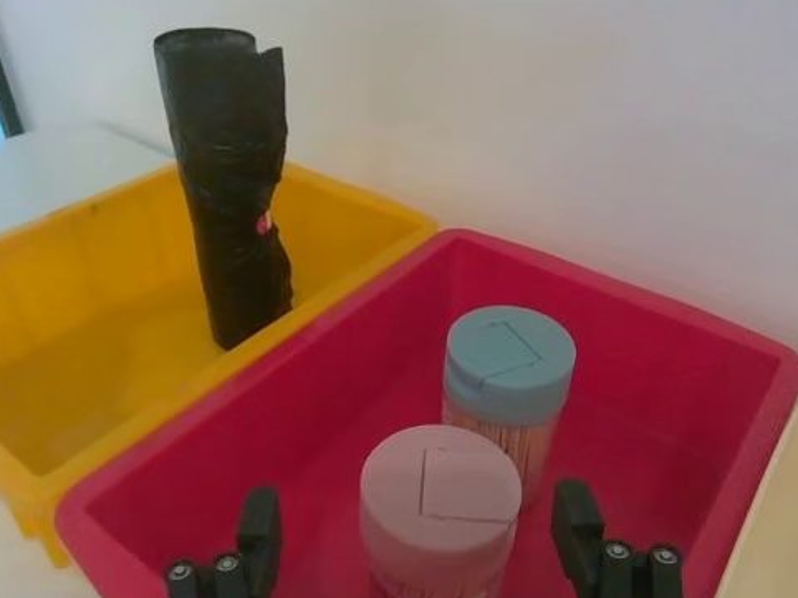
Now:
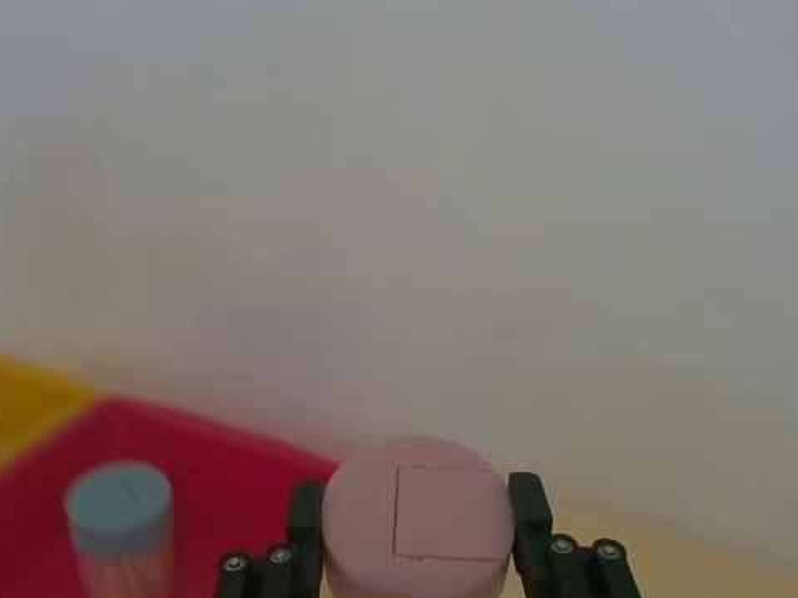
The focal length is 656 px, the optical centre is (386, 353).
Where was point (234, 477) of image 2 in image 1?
[610, 341]
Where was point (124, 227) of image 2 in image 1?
[484, 15]
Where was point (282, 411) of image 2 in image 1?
[656, 267]
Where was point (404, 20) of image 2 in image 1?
out of view
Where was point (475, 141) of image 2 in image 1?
out of view
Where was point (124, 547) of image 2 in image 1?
[519, 409]
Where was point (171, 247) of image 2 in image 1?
[545, 40]
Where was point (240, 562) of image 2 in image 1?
on the gripper
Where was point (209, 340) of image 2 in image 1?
[572, 169]
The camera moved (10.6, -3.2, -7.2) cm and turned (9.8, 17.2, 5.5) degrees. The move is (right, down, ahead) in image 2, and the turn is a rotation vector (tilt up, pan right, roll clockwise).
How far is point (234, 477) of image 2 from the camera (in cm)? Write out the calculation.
Match in image 1: (610, 341)
Lens distortion: small
Corrected for the turn = (610, 341) rotated by (-9.8, -17.2, -5.5) degrees = (409, 441)
Parallax in x = 409 - 234 = 175 px
Pixels from centre = 409 - 386 = 23 px
Depth = (focal length · move right - pixels from centre · move ahead) / parallax = (656 · 10.6 - 23 · (-7.2)) / 175 = (6953.6 - (-165.6)) / 175 = 7119.2 / 175 = 40.7 cm
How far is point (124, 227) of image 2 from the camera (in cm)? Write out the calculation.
Match in image 1: (484, 15)
Lens distortion: small
Corrected for the turn = (484, 15) rotated by (-9.8, -17.2, -5.5) degrees = (260, 147)
Parallax in x = 260 - 124 = 136 px
Pixels from centre = 260 - 386 = -126 px
Depth = (focal length · move right - pixels from centre · move ahead) / parallax = (656 · 10.6 - (-126) · (-7.2)) / 136 = (6953.6 - 907.2) / 136 = 6046.4 / 136 = 44.5 cm
